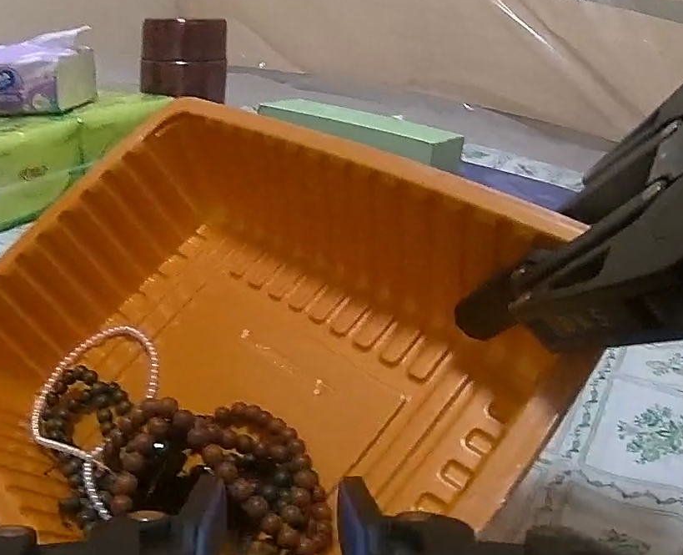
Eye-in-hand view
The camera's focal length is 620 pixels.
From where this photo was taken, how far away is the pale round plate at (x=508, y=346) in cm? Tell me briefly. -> I can't spot any pale round plate.
Need depth of the surface at (x=306, y=209) from the camera. [cm] Tell me briefly. -> Looks like 27.8 cm.
Find an orange plastic tray and give the pixel. -> (x=301, y=244)
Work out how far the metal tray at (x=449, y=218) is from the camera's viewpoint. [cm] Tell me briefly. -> I don't see a metal tray.
